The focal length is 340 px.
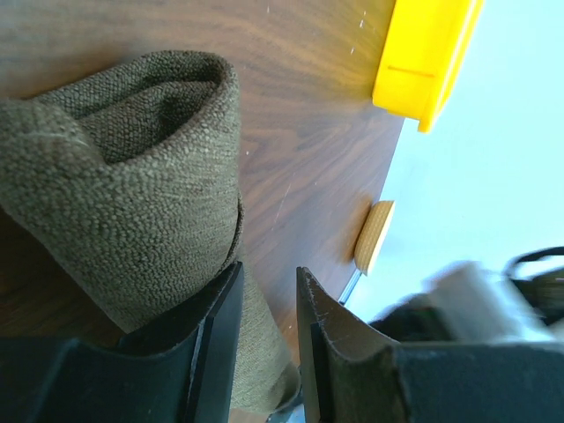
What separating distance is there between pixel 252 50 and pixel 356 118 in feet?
0.65

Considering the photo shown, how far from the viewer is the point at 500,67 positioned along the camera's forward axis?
595 mm

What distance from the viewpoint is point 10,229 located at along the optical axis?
75 millimetres

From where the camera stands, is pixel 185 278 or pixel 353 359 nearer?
pixel 353 359

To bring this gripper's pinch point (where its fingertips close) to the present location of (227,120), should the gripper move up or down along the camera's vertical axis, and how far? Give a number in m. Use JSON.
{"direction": "up", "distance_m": 0.048}

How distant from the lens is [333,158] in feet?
0.96

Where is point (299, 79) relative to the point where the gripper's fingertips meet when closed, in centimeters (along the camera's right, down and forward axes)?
(1.4, -9.5, 3.2)

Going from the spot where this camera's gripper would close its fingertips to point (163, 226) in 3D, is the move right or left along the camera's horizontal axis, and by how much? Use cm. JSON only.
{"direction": "left", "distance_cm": 2.1}

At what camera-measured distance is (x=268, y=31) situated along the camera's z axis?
0.14m

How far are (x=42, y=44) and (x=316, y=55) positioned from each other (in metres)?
0.15

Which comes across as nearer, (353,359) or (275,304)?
(353,359)

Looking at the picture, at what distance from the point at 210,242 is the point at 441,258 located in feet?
2.50

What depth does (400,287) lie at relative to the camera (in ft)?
2.73

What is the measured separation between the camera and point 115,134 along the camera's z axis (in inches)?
3.25

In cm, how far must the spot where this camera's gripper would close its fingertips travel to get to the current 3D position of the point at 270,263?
9.1

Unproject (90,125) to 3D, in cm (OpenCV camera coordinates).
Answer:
(-4.6, -2.1, 8.0)

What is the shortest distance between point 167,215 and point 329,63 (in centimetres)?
16.8

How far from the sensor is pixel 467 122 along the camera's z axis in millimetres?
646

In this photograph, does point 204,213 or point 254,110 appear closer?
point 204,213

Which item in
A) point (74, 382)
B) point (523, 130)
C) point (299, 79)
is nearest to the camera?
point (74, 382)

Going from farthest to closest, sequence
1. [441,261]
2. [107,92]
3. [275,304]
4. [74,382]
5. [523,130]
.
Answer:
[441,261], [523,130], [275,304], [107,92], [74,382]

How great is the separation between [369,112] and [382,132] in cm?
12.3

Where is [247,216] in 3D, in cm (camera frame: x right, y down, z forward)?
(-2.1, 0.1, 18.0)

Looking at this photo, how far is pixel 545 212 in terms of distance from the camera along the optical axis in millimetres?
641

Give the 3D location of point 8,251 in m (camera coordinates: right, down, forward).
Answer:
(-0.063, 0.008, 0.076)

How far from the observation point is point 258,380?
198mm

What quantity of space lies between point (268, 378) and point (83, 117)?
0.601 ft
